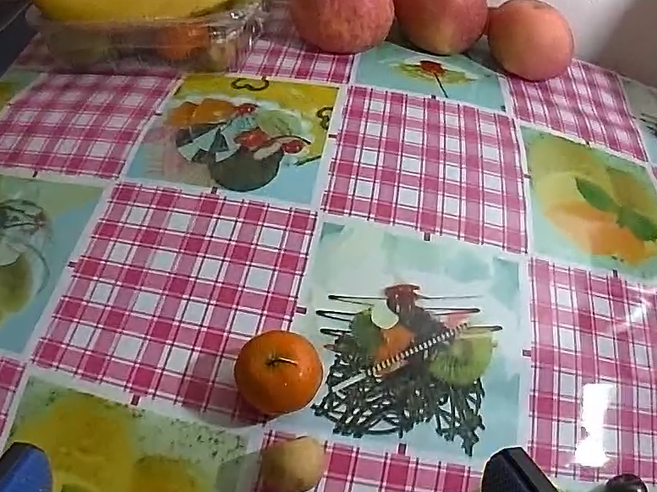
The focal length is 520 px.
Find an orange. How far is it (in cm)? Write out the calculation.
Position in the image: (279, 373)
Edges: (237, 385), (319, 358)
Apparent size = √((319 - 237)² + (385 - 358)²) = 86 px
True size ≈ 3.6 cm
Depth = focal length × true size / apparent size = 520 × 3.6 / 86 = 21.8 cm
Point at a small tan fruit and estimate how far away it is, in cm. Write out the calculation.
Position in the image: (293, 465)
Edges: (261, 473), (325, 459)
Apparent size = √((325 - 261)² + (473 - 459)²) = 66 px
True size ≈ 2.6 cm
Depth = focal length × true size / apparent size = 520 × 2.6 / 66 = 20.5 cm
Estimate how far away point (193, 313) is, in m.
0.258
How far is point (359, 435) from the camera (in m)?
0.224
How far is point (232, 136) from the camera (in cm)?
31.7
